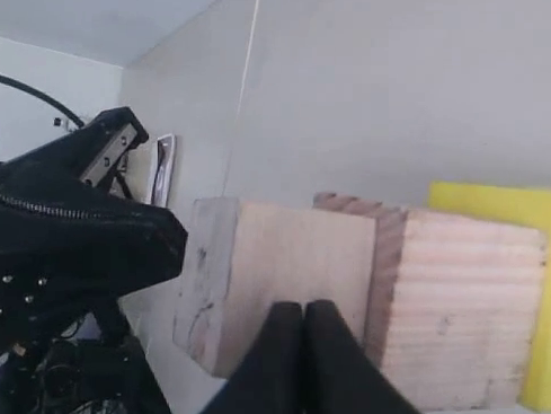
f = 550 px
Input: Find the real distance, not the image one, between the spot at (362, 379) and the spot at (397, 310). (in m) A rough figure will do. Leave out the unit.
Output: 0.05
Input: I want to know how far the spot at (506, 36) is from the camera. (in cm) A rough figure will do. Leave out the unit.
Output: 37
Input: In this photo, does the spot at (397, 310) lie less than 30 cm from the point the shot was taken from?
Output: Yes.
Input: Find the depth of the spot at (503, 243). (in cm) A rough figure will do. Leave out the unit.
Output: 15
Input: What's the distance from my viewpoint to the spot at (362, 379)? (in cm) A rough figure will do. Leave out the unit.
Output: 9
